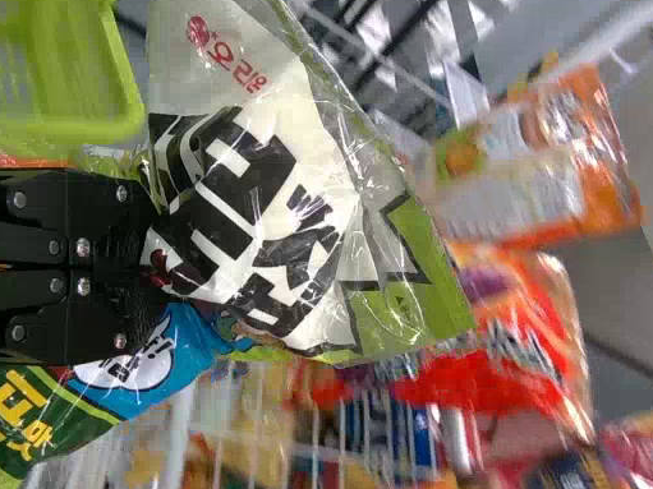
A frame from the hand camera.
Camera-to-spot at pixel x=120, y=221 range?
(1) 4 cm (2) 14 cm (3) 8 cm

(2) 14 cm

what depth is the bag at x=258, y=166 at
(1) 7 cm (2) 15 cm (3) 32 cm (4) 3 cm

(2) 15 cm

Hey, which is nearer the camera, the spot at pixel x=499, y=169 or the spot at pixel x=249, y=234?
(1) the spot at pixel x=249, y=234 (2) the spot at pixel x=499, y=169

(1) the spot at pixel x=249, y=234

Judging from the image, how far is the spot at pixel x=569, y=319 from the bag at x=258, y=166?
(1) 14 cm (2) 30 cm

(2) 30 cm

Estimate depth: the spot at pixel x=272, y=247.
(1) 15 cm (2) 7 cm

(1) 15 cm

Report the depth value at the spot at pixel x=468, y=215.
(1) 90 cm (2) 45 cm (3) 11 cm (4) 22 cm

(2) 45 cm

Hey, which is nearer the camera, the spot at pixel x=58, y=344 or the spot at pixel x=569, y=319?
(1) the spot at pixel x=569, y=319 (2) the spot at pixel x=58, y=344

(2) the spot at pixel x=58, y=344

